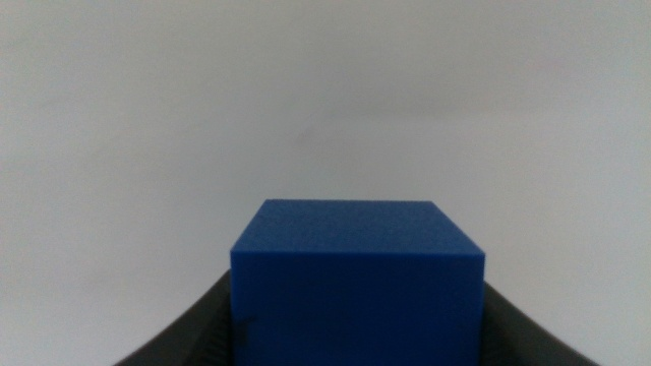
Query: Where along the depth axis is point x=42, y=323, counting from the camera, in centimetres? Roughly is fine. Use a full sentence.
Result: The z-distance from the camera to point x=42, y=323 is 25 cm.
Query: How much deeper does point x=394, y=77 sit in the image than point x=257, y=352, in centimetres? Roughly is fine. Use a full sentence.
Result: Measured from the camera, point x=394, y=77 sits behind point x=257, y=352 by 13 cm.
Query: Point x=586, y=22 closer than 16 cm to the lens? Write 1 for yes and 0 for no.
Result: 0
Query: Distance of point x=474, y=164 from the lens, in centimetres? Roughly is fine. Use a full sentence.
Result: Looking through the camera, point x=474, y=164 is about 24 cm away.
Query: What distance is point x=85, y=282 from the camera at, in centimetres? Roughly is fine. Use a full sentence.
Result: The range from the camera to point x=85, y=282 is 25 cm.
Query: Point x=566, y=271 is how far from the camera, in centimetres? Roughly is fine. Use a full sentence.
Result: Looking through the camera, point x=566, y=271 is about 24 cm away.
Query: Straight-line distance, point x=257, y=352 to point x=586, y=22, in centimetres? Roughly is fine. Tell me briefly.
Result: Straight-line distance, point x=257, y=352 to point x=586, y=22: 22 cm.
